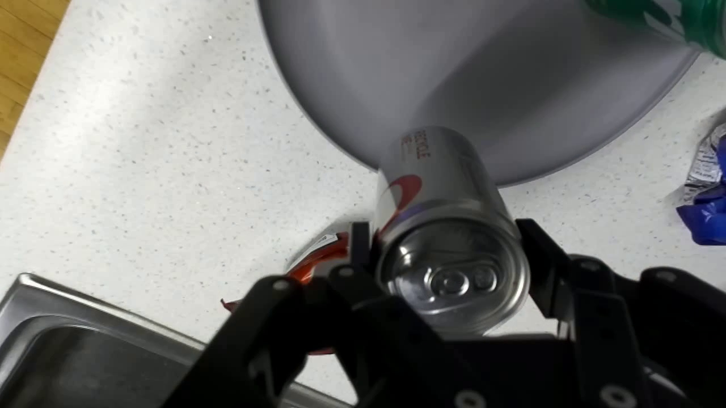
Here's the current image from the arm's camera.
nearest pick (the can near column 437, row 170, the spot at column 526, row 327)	The can near column 437, row 170
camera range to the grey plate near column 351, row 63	25.7 cm
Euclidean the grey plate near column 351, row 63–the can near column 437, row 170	12.2 cm
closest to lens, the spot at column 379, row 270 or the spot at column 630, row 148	The spot at column 379, row 270
